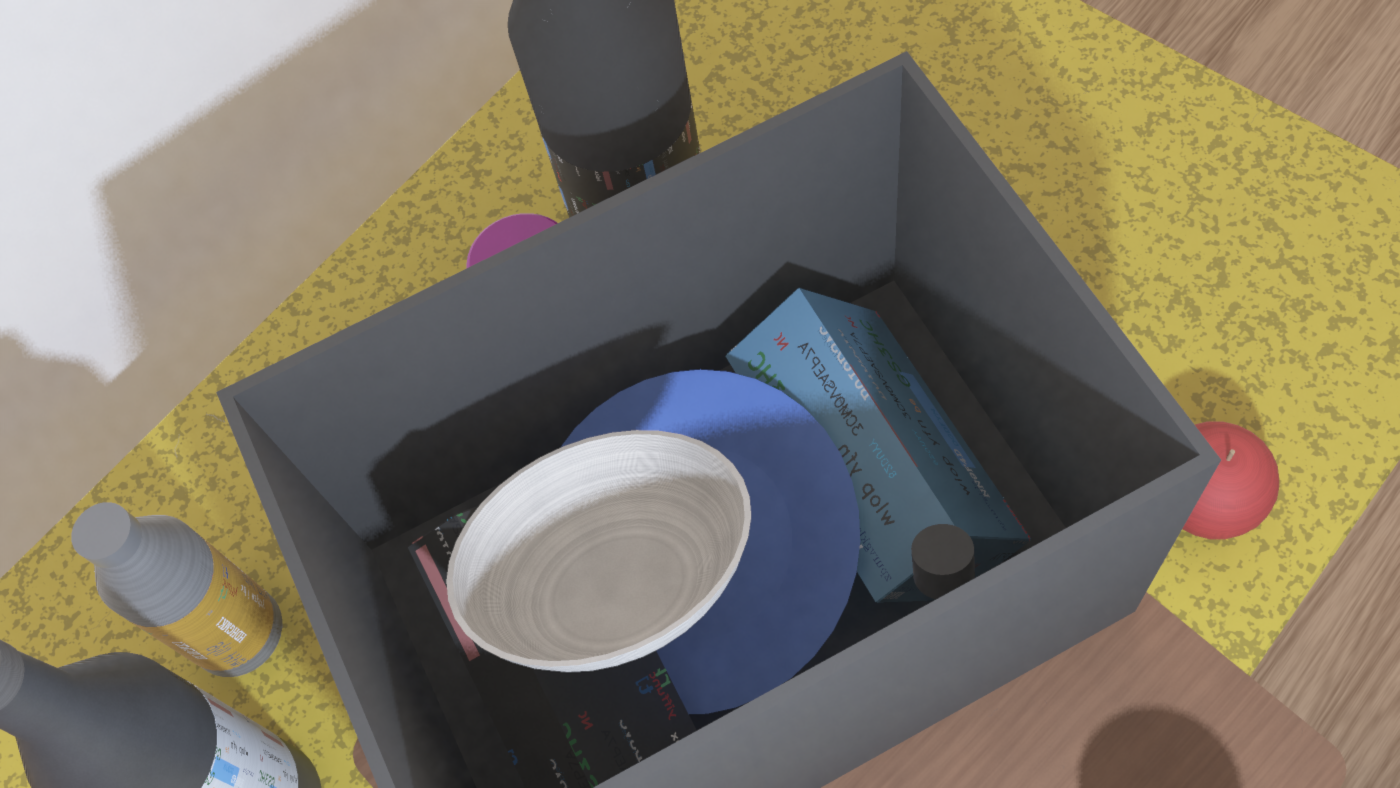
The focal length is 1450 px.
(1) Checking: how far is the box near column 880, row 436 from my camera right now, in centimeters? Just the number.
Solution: 76.9
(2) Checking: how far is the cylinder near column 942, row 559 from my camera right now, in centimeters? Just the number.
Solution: 71.1
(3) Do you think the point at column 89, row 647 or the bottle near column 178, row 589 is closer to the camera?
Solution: bottle near column 178, row 589
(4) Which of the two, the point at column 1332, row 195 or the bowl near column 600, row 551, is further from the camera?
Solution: point at column 1332, row 195
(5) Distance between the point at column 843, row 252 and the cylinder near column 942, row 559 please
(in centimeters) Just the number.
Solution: 22.8
